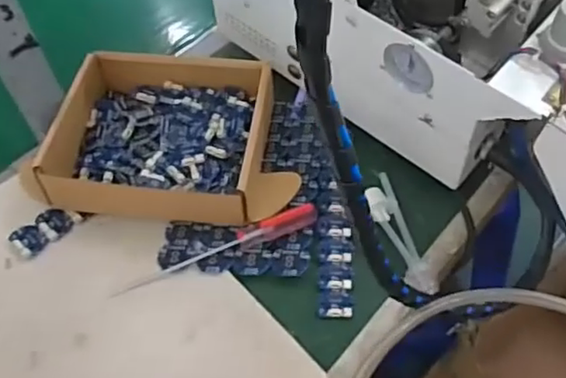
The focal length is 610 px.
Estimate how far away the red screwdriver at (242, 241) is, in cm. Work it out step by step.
Edge pixels: (120, 295), (316, 207)
True size across the view: about 17.0 cm
Apparent size = sqrt((316 - 120)^2 + (295 - 207)^2) = 215 px
Distance from the camera = focal length * true size / apparent size = 610 * 17.0 / 215 = 48.2 cm
